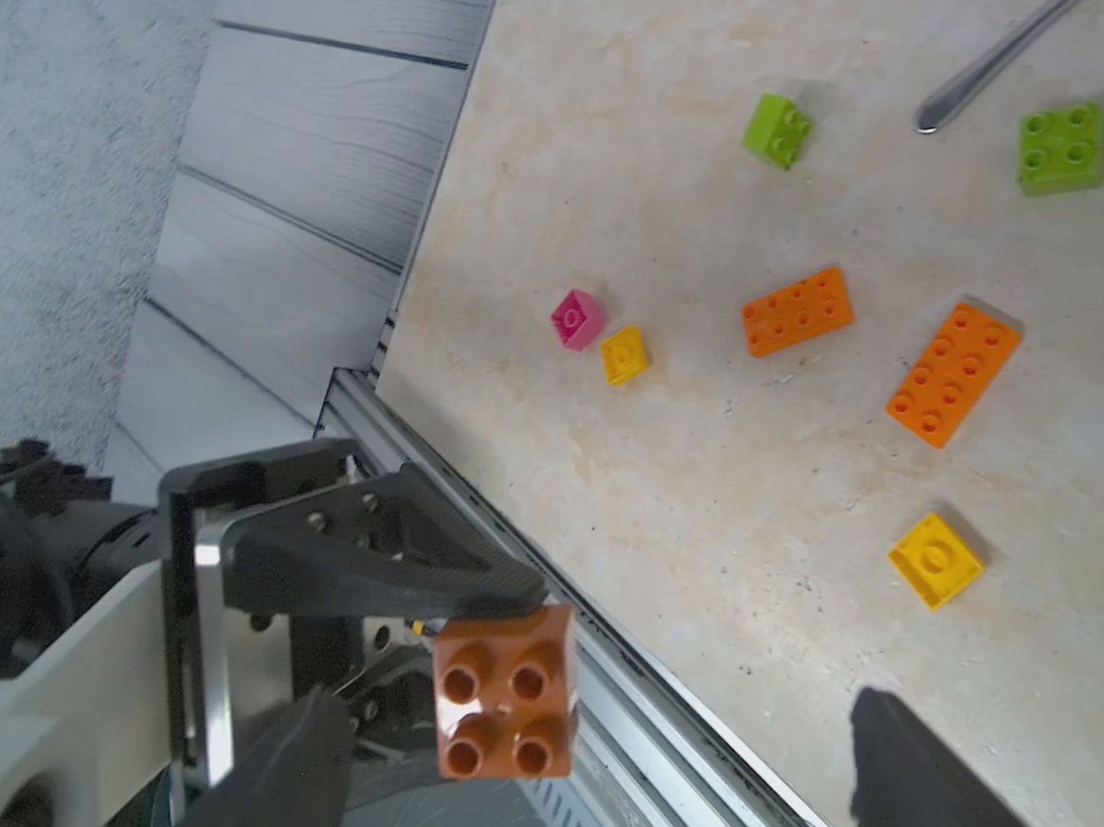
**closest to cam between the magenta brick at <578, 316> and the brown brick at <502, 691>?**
The brown brick.

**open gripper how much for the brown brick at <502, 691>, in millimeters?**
About 32 mm.

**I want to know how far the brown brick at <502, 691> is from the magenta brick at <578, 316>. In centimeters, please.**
About 35.1 cm.

